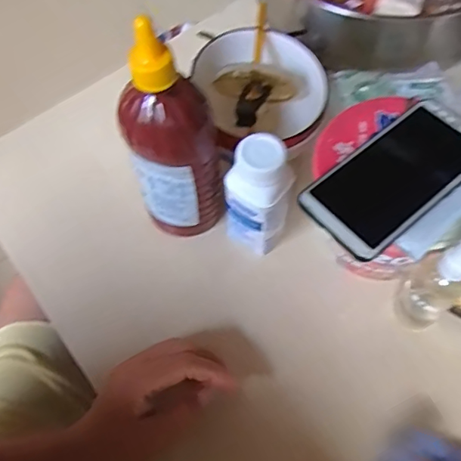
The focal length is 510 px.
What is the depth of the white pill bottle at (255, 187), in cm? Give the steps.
Edges: (268, 133), (244, 245)
Actual size ~ 10.3 cm
Apparent size = sqrt((268 - 244)**2 + (245 - 133)**2) = 115 px
Depth = focal length * actual size / apparent size = 510 * 10.3 / 115 = 45.7 cm
